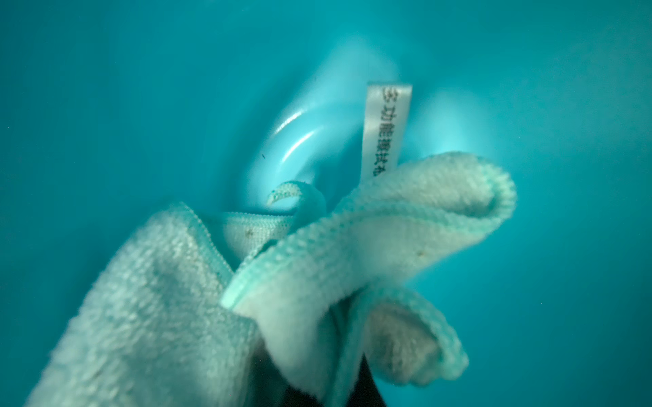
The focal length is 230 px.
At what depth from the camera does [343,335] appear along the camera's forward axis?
7.4 cm

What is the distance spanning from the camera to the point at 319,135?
109mm

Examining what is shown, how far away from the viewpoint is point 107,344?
0.060 metres

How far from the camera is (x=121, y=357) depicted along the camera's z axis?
0.197ft

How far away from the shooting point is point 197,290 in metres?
0.074

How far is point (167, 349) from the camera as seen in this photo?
2.53 inches

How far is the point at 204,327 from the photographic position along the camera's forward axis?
2.73 inches

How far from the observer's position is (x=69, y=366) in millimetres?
57

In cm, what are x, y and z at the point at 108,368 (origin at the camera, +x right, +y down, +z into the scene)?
(-5.6, 4.0, 5.8)

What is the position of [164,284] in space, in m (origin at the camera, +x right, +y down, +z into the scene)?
(-0.050, 0.025, 0.071)

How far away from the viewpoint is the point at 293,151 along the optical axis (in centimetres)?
11.3
